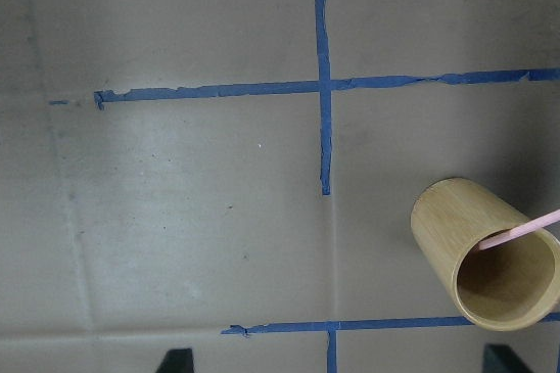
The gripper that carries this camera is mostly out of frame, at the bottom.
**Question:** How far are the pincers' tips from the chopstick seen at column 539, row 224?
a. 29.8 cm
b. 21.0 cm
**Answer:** b

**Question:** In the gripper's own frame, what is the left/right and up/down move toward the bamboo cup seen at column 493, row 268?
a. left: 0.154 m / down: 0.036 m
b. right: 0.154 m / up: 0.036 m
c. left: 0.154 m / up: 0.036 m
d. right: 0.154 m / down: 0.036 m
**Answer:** d

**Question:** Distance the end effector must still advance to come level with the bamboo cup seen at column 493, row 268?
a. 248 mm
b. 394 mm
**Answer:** a

